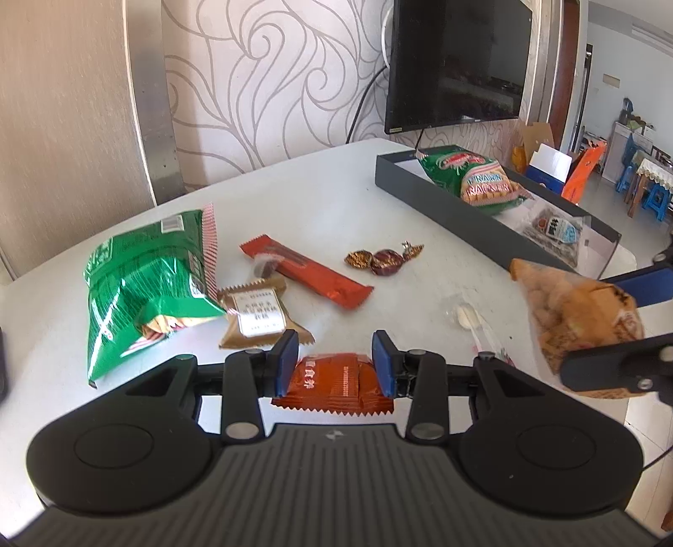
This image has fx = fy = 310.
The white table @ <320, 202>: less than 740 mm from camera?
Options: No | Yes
Yes
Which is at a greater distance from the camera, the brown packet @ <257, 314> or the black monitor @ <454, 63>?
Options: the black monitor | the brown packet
the black monitor
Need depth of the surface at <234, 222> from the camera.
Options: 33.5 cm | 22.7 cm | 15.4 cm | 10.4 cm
33.5 cm
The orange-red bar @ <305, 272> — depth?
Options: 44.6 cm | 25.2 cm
25.2 cm
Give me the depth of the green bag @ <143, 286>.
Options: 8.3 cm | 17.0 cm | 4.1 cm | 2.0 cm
17.0 cm
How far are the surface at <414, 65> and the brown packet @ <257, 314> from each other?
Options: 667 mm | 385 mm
667 mm
